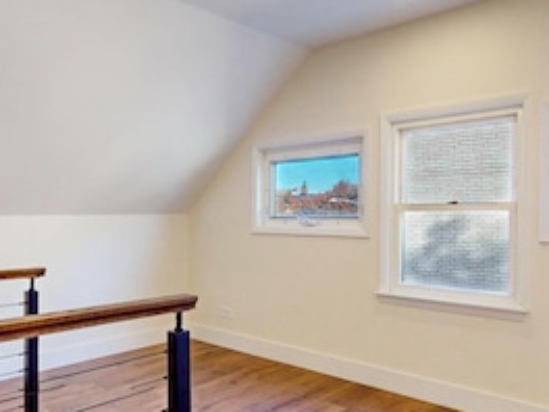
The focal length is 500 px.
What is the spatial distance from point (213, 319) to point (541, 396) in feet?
8.90

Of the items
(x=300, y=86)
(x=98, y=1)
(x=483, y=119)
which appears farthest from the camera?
(x=300, y=86)

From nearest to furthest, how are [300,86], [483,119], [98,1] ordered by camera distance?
[98,1] < [483,119] < [300,86]

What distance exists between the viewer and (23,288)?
11.9 ft

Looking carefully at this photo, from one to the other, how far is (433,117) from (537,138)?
0.63 metres

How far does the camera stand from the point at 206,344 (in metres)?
4.60

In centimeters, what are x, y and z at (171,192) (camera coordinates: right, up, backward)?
(-94, 12, -445)

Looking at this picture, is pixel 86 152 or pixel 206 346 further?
pixel 206 346

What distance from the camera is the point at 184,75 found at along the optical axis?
3.42 metres

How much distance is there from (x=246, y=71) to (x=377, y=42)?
0.95m

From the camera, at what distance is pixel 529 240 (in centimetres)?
296

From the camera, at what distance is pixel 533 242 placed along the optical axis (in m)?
2.94

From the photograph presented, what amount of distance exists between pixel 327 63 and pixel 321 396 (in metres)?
2.40

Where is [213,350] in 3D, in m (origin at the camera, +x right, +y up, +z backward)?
(-0.56, -1.28, -4.39)

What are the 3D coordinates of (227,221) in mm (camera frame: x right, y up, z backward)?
(-446, -147, -4548)

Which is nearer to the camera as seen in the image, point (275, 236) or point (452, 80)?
point (452, 80)

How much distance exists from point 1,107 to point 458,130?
279cm

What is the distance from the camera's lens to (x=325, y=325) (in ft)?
12.6

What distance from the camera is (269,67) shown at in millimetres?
3862

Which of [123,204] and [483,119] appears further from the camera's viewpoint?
[123,204]

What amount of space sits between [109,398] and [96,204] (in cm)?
156

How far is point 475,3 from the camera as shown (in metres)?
3.15

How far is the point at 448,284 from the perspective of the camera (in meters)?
3.34
